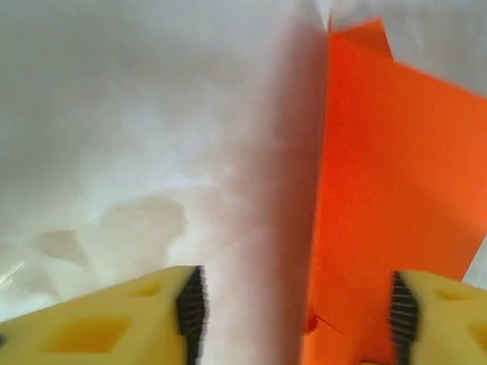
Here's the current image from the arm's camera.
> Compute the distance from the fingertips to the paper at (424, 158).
72 millimetres
